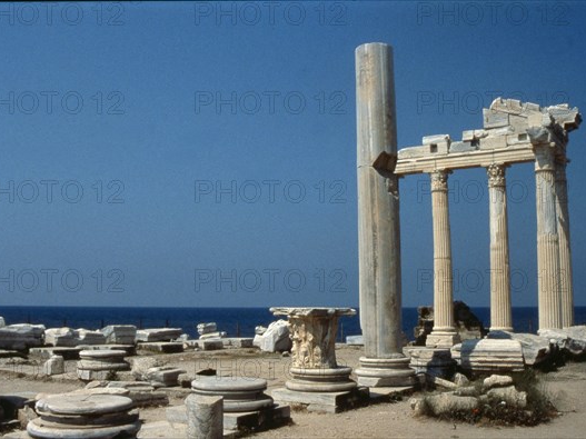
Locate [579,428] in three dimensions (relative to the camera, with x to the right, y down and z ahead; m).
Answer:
(4.29, 3.13, 10.42)

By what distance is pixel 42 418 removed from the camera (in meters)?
8.96

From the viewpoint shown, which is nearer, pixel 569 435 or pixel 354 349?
pixel 569 435

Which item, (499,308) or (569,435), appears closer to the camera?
(569,435)

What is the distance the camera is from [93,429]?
28.2ft

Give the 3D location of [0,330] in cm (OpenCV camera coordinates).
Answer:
(-931, 354, 2246)

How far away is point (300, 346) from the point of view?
43.2 feet

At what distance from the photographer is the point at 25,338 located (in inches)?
903

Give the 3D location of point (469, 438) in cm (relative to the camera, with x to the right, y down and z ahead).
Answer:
(247, 306, 975)

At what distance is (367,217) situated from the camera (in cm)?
1445

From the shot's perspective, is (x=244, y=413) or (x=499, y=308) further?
(x=499, y=308)

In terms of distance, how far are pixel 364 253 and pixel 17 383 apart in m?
8.71

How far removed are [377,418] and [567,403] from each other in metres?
3.82

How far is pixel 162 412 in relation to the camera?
12066mm

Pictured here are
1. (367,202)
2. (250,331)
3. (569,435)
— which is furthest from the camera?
(250,331)

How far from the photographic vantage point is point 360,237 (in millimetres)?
14597

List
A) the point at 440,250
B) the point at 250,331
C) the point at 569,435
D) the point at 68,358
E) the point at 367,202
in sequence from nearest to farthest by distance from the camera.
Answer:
the point at 569,435 < the point at 367,202 < the point at 68,358 < the point at 440,250 < the point at 250,331

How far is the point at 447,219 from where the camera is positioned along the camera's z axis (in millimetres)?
26819

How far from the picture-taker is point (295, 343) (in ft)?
43.8

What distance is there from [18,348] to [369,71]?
49.2 feet

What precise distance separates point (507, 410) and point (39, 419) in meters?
6.86

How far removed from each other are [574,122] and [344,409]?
16576mm

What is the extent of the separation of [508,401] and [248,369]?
9337 millimetres
